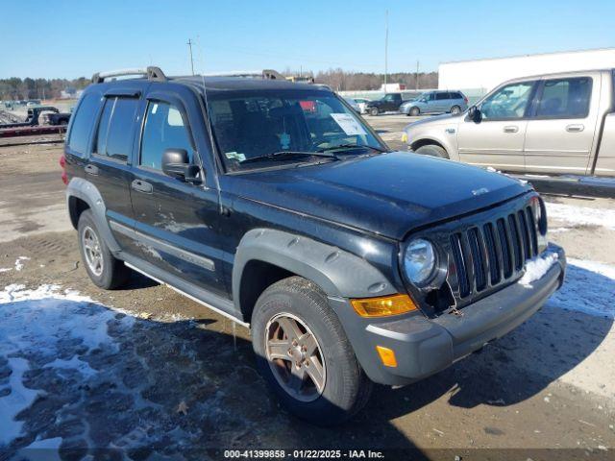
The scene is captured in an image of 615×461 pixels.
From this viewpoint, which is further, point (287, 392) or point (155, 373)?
point (155, 373)

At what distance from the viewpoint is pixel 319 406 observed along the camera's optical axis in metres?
2.82

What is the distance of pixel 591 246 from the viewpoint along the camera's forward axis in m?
5.84

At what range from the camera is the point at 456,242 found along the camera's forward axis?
8.64ft

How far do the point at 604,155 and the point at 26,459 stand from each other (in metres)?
8.16

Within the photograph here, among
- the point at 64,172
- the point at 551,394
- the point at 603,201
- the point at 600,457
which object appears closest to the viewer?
the point at 600,457

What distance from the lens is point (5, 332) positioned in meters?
4.21

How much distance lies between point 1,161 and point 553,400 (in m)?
18.1

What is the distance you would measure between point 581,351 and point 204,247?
287 cm

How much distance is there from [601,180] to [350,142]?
6.32 m

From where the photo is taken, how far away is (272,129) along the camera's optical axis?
3699 millimetres

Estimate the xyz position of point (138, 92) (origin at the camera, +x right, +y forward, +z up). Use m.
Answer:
(-1.41, 4.16, 1.15)

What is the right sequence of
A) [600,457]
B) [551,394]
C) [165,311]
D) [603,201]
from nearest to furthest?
[600,457] → [551,394] → [165,311] → [603,201]

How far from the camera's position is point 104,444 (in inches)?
112

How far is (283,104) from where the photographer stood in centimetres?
388

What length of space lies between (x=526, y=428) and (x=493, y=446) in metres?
0.28

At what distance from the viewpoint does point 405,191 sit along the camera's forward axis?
2869mm

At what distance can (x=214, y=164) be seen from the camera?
334 cm

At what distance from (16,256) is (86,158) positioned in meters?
2.37

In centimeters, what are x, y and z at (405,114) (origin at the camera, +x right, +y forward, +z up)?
(753, 3809, 886)

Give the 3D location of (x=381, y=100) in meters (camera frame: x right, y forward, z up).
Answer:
(6.26, 42.41, 11.09)

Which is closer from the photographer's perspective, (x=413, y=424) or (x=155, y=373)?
(x=413, y=424)

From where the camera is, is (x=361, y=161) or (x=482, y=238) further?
(x=361, y=161)
